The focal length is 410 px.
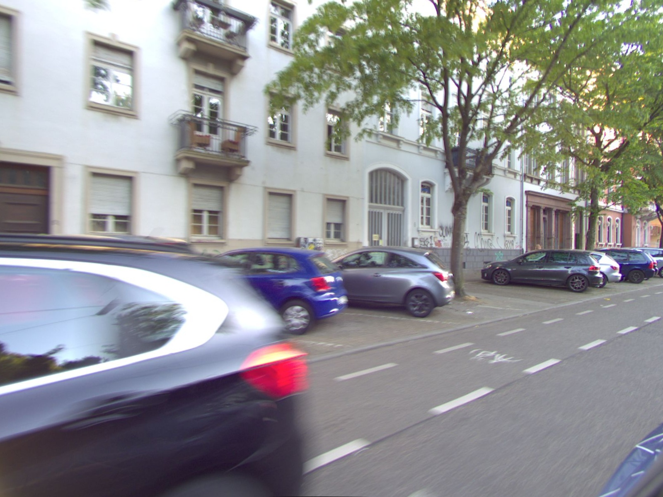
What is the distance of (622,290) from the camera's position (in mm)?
15882

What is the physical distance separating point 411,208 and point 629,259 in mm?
10899

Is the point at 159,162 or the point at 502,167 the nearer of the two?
the point at 159,162

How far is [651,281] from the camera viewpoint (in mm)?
20392

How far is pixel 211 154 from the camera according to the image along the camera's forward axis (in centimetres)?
1207

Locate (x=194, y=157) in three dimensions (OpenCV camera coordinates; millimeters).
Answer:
(-3674, -2339, 10857)

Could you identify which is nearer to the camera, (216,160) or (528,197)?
(216,160)

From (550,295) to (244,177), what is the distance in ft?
34.3

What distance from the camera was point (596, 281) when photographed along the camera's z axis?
1482cm

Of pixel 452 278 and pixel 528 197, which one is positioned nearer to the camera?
pixel 452 278

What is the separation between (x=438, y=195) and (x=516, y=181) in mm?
7880

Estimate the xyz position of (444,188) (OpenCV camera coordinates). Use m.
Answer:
(5.25, -2.72, 19.37)

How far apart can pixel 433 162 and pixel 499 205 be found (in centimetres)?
625

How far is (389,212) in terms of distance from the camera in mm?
17234

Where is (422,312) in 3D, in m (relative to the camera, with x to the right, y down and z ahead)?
(1.97, 1.33, 9.03)

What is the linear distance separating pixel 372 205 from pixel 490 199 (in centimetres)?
935

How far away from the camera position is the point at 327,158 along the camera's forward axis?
1465 centimetres

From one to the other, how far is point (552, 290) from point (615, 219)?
2718 centimetres

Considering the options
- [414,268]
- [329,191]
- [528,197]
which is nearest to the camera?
[414,268]

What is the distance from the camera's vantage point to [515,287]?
15.8 meters

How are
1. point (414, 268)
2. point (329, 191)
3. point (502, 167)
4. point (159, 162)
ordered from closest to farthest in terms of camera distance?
point (414, 268) → point (159, 162) → point (329, 191) → point (502, 167)

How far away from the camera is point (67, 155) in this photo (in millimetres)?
9467

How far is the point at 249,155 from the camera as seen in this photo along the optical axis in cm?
1262
